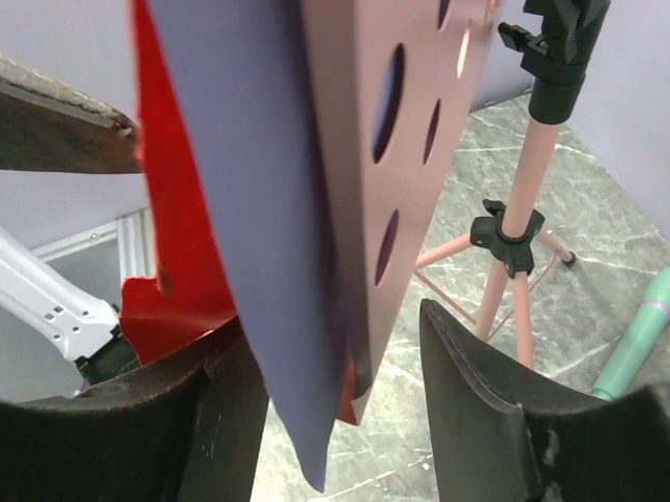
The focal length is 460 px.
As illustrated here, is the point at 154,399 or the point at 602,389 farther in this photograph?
the point at 602,389

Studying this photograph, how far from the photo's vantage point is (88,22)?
1.767 ft

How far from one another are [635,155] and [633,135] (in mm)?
30

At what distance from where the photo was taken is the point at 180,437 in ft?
0.23

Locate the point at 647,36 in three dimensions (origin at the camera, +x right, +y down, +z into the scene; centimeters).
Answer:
(40.9, -28.2, 56.2)

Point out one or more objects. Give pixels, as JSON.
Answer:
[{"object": "lavender page", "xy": [250, 209]}, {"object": "pink perforated music tripod", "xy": [385, 136]}]

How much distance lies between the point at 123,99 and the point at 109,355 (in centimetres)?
33.9

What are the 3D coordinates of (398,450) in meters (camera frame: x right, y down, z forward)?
(0.079, 0.244, 0.553)

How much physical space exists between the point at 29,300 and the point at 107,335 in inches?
3.44

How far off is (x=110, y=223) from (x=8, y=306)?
0.38m

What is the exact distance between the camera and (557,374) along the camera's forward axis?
0.56 m

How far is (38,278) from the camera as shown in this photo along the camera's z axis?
1.521ft

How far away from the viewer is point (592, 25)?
24.2 centimetres

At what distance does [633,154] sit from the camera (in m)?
0.65

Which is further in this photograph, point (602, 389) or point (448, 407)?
point (602, 389)

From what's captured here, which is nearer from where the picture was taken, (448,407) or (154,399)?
(154,399)

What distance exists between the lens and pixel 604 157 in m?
0.71

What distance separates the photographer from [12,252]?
44.3 centimetres
